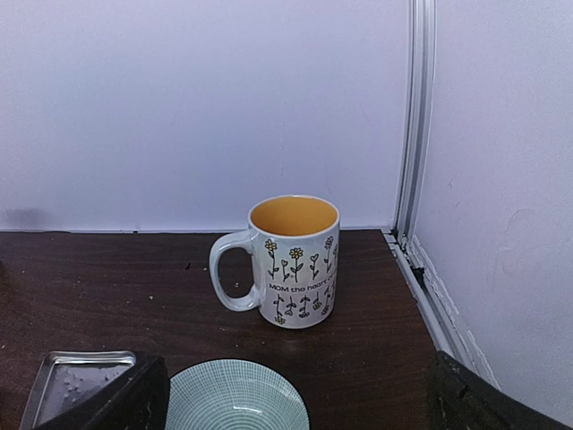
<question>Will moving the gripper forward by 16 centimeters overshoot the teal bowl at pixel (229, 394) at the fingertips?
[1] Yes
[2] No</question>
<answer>1</answer>
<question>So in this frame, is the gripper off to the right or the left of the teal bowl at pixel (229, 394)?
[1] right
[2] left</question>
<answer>1</answer>
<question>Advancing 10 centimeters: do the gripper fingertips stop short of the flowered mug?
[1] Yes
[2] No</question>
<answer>1</answer>
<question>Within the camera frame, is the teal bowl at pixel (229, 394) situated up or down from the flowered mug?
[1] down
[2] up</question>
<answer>1</answer>
